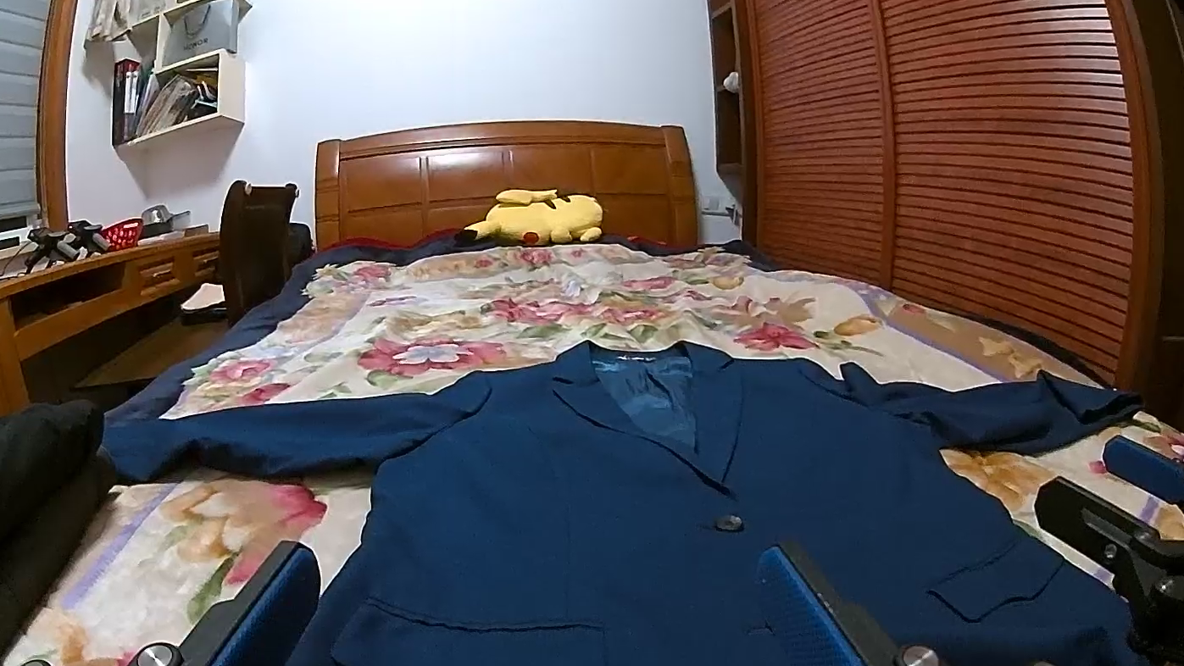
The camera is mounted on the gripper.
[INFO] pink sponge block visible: 0
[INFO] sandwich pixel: Sandwich not found
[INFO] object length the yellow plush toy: 370 millimetres
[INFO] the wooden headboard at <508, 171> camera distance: 1682 millimetres
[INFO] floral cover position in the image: <464, 324>
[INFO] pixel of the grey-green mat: Not in view
